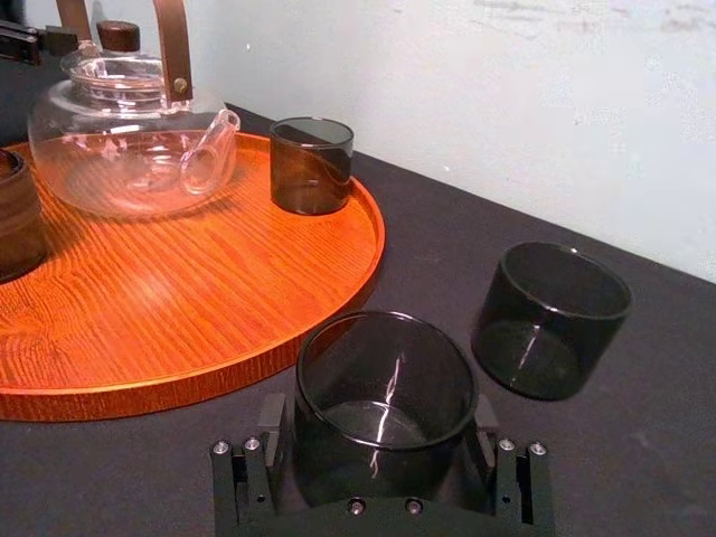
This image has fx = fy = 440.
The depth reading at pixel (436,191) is 440 mm.
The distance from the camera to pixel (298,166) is 340 mm.
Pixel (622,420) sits 226 mm from the camera.
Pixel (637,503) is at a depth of 188 mm.
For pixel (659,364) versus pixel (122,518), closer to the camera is pixel (122,518).
